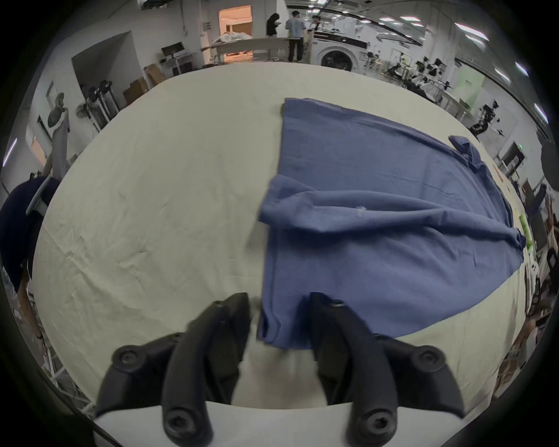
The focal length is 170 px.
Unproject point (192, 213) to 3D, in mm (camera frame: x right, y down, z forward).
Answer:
(-87, -11, 150)

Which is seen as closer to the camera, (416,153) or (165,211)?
(165,211)

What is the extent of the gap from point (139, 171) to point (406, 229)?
1.229ft

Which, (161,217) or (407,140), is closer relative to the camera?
(161,217)

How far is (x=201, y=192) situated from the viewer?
15.4 centimetres

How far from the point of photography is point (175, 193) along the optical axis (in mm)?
154

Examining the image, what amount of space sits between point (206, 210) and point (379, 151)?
23.8 centimetres

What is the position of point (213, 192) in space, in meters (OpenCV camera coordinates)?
(-0.066, -0.031, 0.155)

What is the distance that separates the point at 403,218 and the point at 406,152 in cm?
12.1

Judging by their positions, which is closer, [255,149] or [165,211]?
[165,211]

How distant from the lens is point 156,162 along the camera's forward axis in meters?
0.177

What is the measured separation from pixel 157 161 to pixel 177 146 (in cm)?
3.6

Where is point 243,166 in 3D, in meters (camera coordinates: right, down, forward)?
(-0.039, -0.063, 0.171)

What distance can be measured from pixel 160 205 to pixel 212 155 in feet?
0.273

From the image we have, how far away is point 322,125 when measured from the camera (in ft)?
0.681

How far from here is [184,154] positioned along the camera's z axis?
0.594 ft

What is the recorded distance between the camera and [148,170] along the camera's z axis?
0.170 metres

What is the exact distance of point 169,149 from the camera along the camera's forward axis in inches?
7.44

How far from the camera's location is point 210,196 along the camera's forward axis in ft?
0.503

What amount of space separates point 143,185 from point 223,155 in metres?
0.111

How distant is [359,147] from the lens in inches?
7.85
